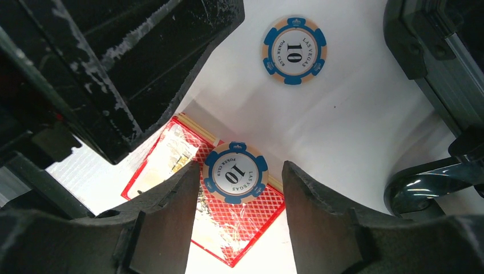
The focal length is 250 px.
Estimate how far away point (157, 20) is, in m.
0.068
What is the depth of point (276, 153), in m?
0.170
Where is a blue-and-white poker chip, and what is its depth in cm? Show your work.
Location: (294, 48)
Edges: (294, 16), (294, 84)
Size in the image = 84 - 16 = 68 px
Real size ≈ 4.0 cm
Distance from the camera = focal length × real size / size in the image = 250 × 4.0 / 68 = 14.7 cm
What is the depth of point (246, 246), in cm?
16.3
